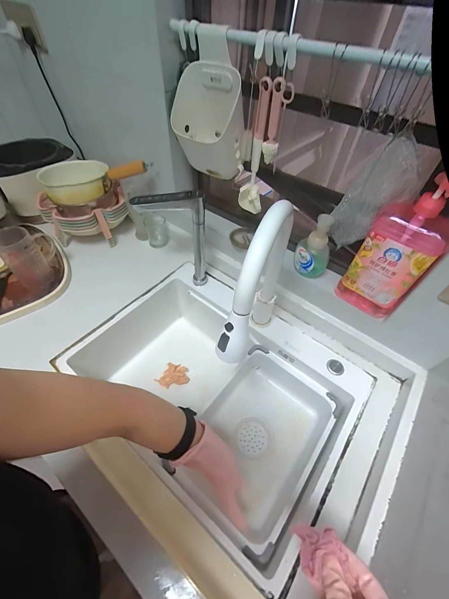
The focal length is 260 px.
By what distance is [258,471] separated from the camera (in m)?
0.60

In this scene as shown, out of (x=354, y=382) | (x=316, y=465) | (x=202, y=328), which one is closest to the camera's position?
(x=316, y=465)

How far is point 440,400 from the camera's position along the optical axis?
539mm

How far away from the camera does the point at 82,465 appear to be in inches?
18.19

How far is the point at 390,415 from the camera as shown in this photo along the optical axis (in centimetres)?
54.4

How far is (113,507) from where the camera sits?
44.3cm

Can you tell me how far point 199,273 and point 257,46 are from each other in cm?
48.5

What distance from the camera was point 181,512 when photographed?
44.1 centimetres

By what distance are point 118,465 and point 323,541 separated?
349 millimetres

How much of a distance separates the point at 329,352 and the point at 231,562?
0.44 meters

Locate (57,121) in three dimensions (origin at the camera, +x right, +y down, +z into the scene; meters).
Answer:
(-0.606, -0.645, 0.932)

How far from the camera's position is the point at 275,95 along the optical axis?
46.4 cm

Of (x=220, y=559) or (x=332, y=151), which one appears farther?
(x=332, y=151)

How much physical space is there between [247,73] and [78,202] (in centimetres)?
54.4

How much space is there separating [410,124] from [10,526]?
85.6 cm

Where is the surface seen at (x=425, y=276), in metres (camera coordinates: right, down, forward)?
(0.346, -0.040, 0.442)

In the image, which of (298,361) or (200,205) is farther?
(298,361)

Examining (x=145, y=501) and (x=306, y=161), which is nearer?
(x=145, y=501)

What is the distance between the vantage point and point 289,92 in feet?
1.47

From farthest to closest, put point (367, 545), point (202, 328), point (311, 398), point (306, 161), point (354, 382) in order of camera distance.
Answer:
point (306, 161), point (202, 328), point (311, 398), point (354, 382), point (367, 545)

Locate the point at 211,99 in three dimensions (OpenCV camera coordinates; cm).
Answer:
(-2.9, -44.7, 57.6)

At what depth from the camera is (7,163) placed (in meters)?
0.79

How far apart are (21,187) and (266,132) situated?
747mm
